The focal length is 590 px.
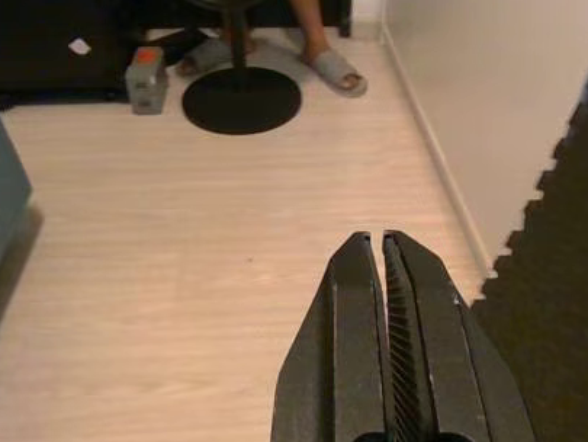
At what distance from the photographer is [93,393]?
0.981 m

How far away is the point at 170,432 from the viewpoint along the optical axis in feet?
3.060

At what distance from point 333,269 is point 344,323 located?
1.2 centimetres

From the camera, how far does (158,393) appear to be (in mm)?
978

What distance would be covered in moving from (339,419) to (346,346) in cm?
1.0

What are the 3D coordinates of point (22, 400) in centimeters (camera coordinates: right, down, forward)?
(-42.8, 28.2, 97.7)

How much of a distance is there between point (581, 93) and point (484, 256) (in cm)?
42.0

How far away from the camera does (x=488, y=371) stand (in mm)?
77

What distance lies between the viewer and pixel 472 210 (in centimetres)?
112.8

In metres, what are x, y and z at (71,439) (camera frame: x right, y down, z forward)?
(-0.333, 0.327, 0.929)

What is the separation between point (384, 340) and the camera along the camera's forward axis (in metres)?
0.080

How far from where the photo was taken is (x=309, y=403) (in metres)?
0.073

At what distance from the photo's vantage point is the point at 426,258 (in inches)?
3.84

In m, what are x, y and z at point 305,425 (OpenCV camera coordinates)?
(0.001, 0.024, 0.071)

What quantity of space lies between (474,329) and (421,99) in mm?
1406

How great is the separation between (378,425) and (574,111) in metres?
0.767

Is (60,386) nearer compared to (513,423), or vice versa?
(513,423)

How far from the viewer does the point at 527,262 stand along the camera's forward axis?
2.679 feet
